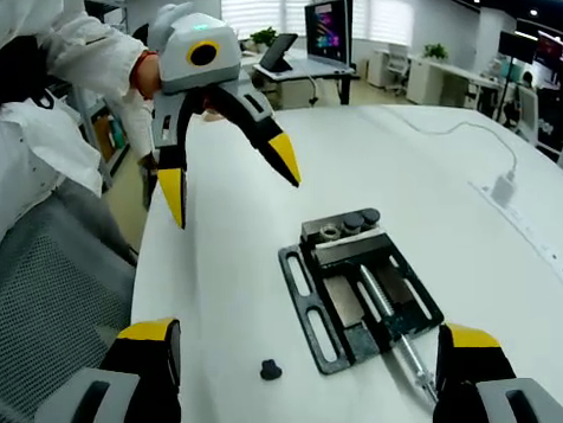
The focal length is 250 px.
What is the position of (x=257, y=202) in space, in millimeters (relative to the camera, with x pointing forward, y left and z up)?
(366, 35, 14)

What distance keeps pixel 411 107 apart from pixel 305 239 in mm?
737

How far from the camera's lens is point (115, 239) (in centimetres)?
32.9

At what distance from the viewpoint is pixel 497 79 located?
2.21 meters

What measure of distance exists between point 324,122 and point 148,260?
0.51m

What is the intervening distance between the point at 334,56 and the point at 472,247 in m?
0.73

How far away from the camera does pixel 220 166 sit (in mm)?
453

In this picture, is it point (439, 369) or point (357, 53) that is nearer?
point (439, 369)

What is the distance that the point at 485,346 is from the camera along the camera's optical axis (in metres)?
0.06

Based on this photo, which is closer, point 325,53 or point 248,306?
point 248,306

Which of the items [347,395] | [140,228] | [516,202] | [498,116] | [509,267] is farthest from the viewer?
[498,116]

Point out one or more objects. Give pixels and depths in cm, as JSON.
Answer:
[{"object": "vise", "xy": [355, 284], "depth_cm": 22.8}, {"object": "stopper", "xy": [271, 370], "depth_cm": 17.6}]

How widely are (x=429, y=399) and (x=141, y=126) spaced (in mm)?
947

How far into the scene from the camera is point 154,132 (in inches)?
7.62

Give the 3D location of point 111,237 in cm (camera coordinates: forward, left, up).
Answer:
(31.6, 25.8, -4.1)

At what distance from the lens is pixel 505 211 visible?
12.32 inches

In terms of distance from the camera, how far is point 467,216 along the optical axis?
1.035 feet

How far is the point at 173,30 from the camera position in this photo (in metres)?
0.16
